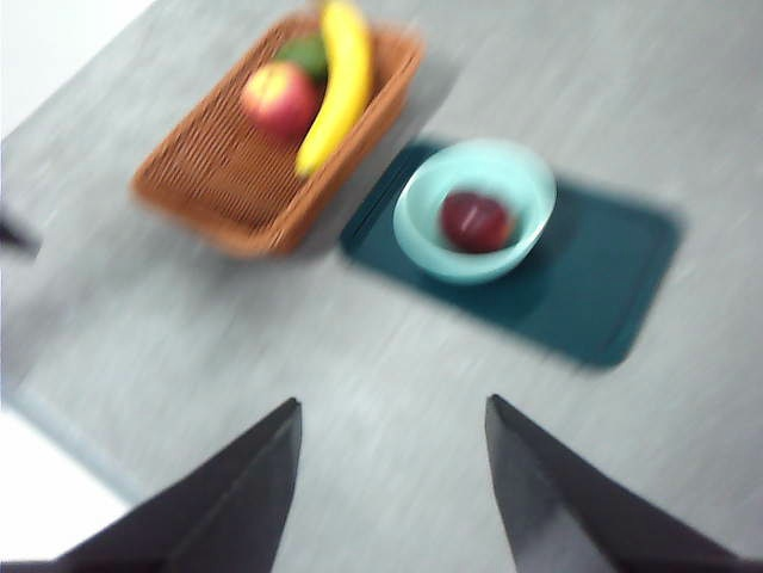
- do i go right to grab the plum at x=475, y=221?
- Yes.
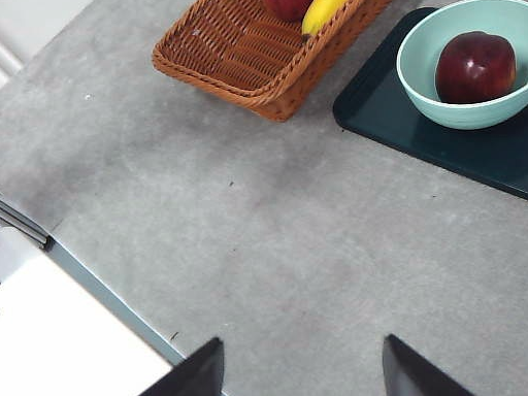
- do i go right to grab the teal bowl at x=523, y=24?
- Yes.
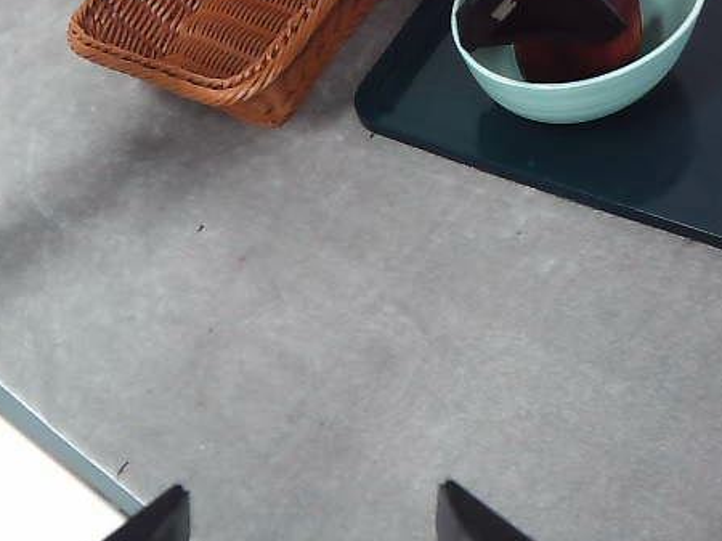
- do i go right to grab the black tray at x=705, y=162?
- Yes.
